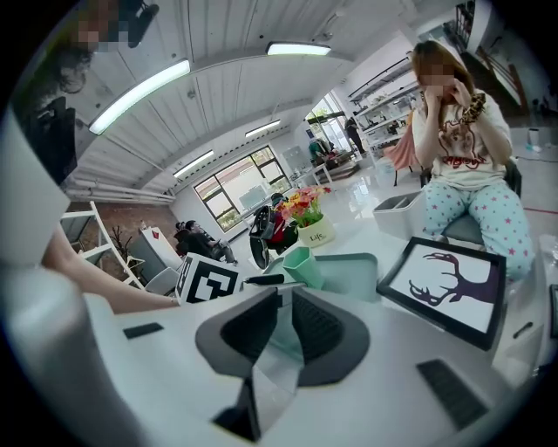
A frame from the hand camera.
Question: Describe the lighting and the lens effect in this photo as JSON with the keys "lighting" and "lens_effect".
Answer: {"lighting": "bright indoor light from ceiling tubes and windows", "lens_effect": "wide-angle fisheye distortion with dark corners"}

Question: checking depth order, the surface at 393,193 or the surface at 243,135 nearer the camera?
Answer: the surface at 393,193

Question: Does the green faceted cup at 300,265 sit beyond the 0.18 metres mark from the camera?
Answer: yes

Question: How much distance separates the camera from the surface at 377,193?
Answer: around 1.84 metres

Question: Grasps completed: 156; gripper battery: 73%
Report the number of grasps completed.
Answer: 156 grasps have been completed.

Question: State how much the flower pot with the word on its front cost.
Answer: The photo can't show what the flower pot cost, so I can't tell.

Question: Farther one, the surface at 360,159 or the surface at 196,174?
Answer: the surface at 196,174

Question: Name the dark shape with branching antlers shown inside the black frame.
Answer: It is a silhouette of a deer's head.

